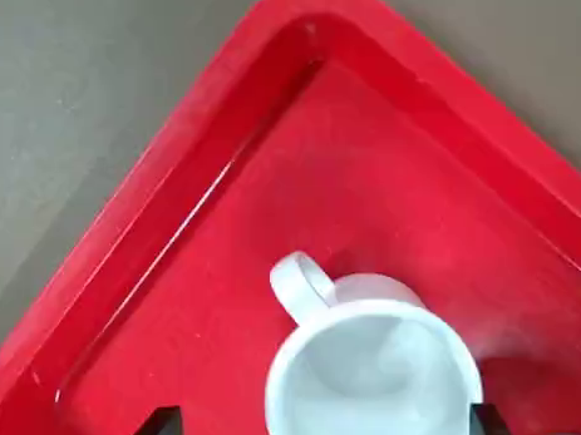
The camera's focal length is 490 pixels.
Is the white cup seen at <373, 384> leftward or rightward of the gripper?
Looks like right.

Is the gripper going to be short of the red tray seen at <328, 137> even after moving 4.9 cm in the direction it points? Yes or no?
Yes

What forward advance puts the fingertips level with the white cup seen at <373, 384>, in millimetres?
The white cup seen at <373, 384>: 63 mm.

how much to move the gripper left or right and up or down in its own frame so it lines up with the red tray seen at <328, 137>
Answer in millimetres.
Move the gripper 5 mm left and 93 mm up.

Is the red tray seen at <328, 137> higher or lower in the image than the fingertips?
In the image, the red tray seen at <328, 137> appears higher than the fingertips.

